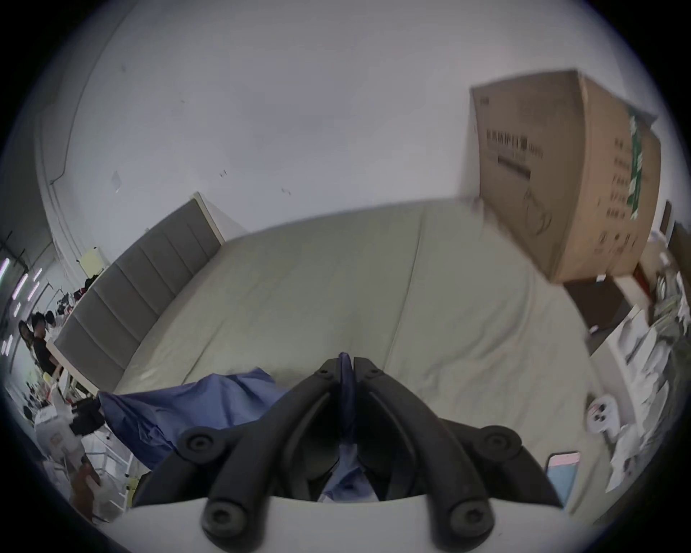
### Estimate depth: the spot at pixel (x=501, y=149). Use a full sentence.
The spot at pixel (x=501, y=149) appears at a camera distance of 46.3 centimeters.

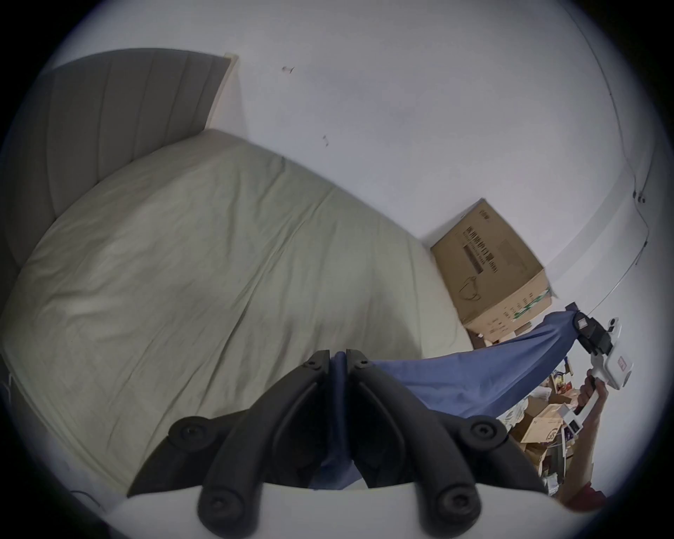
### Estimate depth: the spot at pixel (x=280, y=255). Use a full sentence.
The spot at pixel (x=280, y=255) appears at a camera distance of 45.4 centimeters.

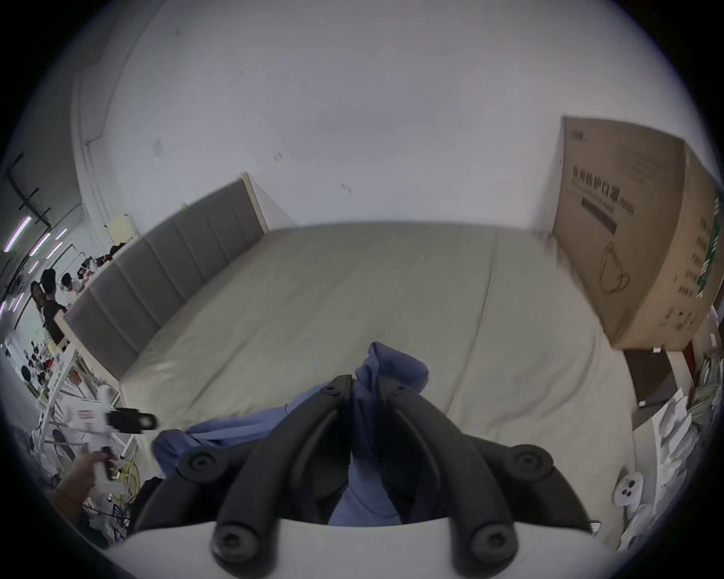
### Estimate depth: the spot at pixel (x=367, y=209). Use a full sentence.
The spot at pixel (x=367, y=209) appears at a camera distance of 93.3 centimeters.

